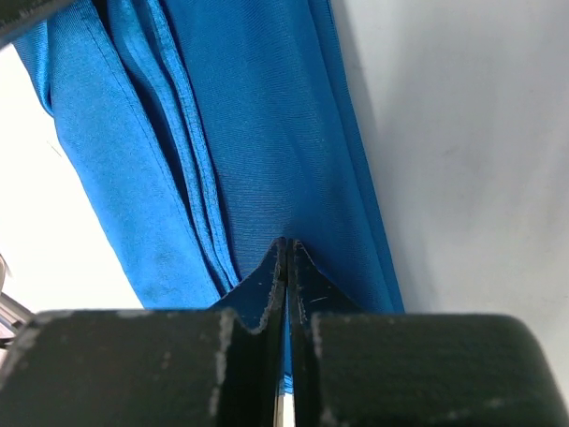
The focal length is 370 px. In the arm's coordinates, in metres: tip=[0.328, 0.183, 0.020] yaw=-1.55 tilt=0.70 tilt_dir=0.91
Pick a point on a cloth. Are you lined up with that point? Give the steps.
Cloth: at (194, 94)
Where the gripper would land if it went straight down: (293, 241)
Gap right in the image ≈ -0.041 m
Gap up in the image ≈ 0.058 m
Image right, in the arm's axes = (cos(yaw), sin(yaw)) = (cos(-1.55), sin(-1.55)) = (0.021, -1.000)
Image up, in the arm's axes = (-sin(yaw), cos(yaw)) = (1.000, 0.021)
Move = gap right × image right + gap up × image up = -0.041 × (0.021, -1.000) + 0.058 × (1.000, 0.021) = (0.057, 0.042) m
Target = tip + move = (0.328, 0.183) + (0.057, 0.042) = (0.385, 0.225) m
Length of the move = √(0.057² + 0.042²) = 0.071 m
Lined up (within 0.02 m)? 0.071 ≥ 0.02, so no
